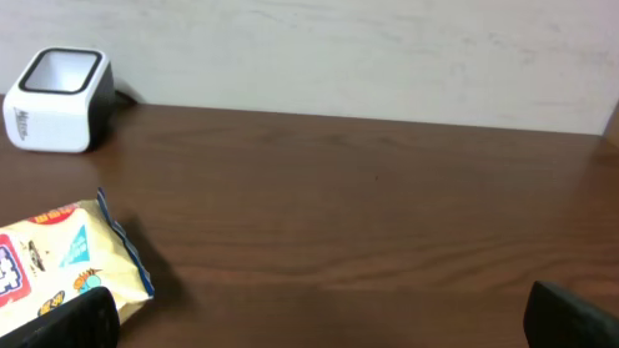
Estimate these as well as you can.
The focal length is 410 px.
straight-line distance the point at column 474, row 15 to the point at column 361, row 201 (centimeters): 34
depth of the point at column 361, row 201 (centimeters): 44
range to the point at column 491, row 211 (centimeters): 45
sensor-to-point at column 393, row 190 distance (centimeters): 46
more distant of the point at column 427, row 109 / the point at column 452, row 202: point at column 427, row 109
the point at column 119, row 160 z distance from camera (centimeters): 46
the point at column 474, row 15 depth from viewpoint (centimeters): 57
